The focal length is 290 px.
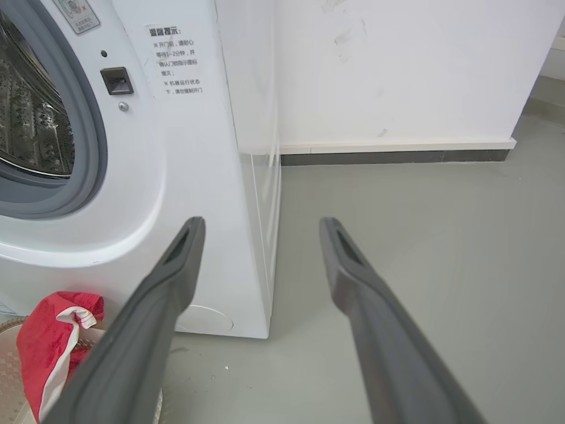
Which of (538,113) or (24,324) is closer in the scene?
(24,324)

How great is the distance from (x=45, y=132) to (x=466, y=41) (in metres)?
0.993

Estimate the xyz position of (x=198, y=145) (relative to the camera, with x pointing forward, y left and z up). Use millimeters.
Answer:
(254, 76, 60)

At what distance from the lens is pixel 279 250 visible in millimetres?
713

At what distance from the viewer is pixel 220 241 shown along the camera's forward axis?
343 mm

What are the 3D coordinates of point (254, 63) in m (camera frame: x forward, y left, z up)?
(0.347, 0.035, 0.180)

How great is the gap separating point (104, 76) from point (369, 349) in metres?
0.279

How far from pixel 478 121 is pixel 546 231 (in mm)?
331

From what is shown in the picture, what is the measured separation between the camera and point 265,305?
1.547 feet

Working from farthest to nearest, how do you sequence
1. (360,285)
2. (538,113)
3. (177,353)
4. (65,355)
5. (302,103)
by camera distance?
(538,113), (302,103), (177,353), (65,355), (360,285)

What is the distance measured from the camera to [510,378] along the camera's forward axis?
1.618 ft

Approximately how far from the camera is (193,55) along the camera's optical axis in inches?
8.00

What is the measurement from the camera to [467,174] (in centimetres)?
89.5

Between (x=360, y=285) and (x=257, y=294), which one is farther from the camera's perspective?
(x=257, y=294)

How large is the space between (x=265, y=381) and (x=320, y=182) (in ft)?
1.895

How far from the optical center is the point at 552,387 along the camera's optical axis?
48.0 centimetres

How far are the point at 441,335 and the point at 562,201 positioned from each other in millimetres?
560

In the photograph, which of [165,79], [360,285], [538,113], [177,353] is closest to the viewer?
[360,285]

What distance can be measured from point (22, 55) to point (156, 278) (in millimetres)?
827

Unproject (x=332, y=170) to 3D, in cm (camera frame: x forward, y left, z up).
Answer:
(95.2, -15.7, 13.5)

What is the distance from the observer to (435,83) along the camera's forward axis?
0.778 meters

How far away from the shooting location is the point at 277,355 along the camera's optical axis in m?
0.534

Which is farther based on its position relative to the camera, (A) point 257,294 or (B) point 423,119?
(B) point 423,119
